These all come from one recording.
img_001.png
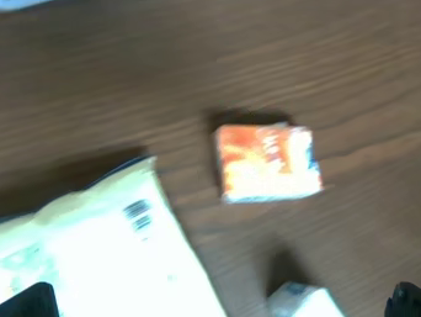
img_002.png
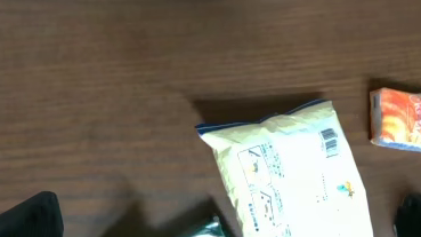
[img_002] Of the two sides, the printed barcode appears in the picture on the right.
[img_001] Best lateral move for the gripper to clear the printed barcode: right.
